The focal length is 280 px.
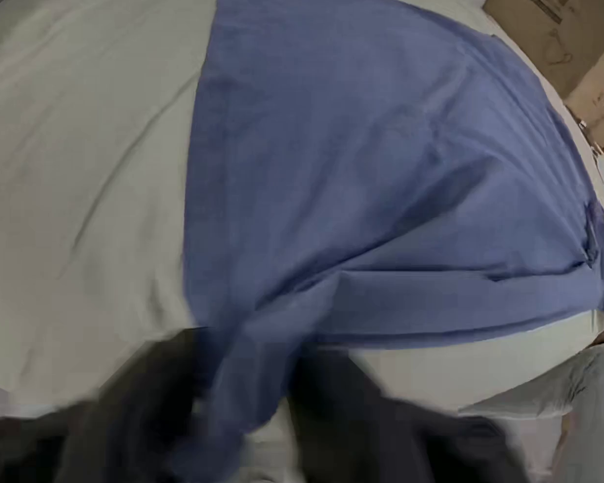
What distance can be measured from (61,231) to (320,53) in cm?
24.2

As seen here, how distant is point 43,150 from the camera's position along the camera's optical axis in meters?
0.115

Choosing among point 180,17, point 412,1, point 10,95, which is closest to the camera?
point 10,95

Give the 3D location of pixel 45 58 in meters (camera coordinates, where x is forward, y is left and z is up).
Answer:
(0.134, 0.221, 0.165)

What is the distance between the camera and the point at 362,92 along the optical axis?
20.3 centimetres

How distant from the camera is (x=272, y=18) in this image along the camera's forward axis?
0.709 feet

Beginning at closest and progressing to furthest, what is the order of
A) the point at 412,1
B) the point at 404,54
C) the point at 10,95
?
1. the point at 10,95
2. the point at 404,54
3. the point at 412,1

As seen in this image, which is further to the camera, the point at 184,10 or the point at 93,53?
the point at 184,10

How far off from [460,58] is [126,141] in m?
0.435

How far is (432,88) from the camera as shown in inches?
9.42

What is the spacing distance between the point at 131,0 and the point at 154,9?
50mm

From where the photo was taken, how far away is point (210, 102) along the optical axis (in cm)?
16.1

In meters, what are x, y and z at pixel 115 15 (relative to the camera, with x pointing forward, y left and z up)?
(0.172, 0.177, 0.234)

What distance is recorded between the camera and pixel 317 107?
183mm

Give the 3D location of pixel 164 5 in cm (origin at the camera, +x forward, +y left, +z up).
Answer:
(19.2, 12.9, 24.9)

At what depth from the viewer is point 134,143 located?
0.445 feet

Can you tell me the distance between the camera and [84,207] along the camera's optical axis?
11.9cm

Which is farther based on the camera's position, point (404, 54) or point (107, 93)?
point (404, 54)

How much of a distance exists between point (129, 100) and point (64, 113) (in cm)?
5.0

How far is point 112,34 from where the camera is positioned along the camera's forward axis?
161 mm

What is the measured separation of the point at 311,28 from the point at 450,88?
0.161m

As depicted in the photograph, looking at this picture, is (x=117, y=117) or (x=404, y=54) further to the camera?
(x=404, y=54)

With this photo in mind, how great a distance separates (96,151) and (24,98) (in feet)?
0.352
